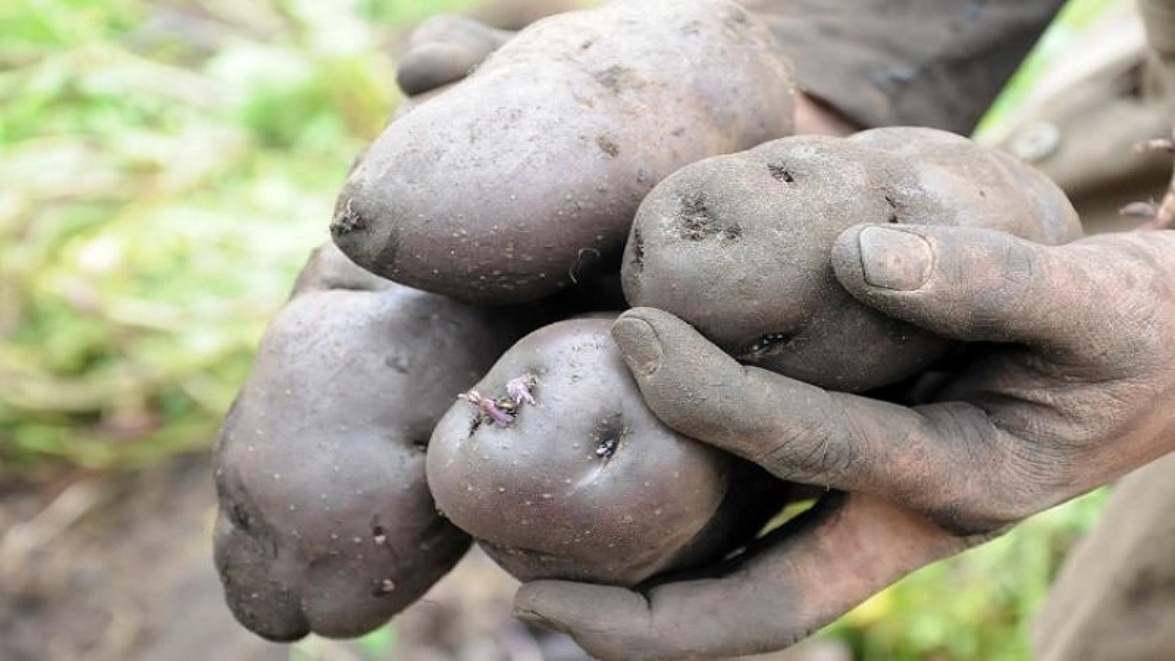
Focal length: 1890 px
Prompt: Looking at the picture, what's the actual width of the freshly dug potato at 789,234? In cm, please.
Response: 6.1 cm

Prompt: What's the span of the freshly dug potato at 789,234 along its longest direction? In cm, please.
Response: 10.5 cm

